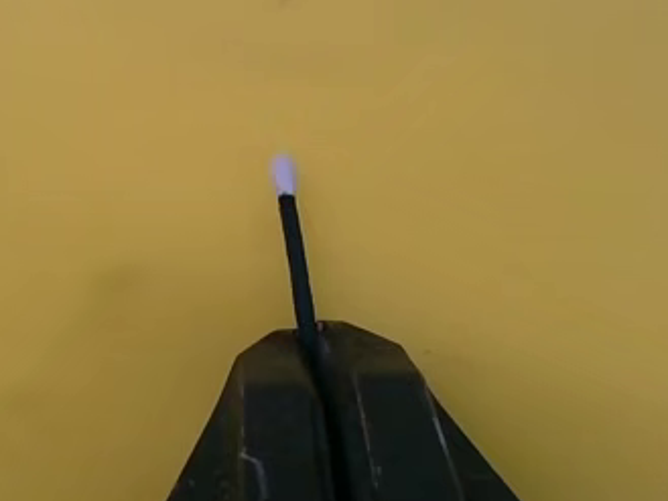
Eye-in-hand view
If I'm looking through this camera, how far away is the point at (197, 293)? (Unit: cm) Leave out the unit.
10.7

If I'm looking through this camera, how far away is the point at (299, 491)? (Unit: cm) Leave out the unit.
6.5

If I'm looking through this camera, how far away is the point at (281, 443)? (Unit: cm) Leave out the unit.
6.9

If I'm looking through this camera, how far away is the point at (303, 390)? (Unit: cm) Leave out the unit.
7.6

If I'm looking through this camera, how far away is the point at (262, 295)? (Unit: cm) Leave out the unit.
10.8

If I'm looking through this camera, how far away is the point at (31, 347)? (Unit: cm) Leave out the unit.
10.1

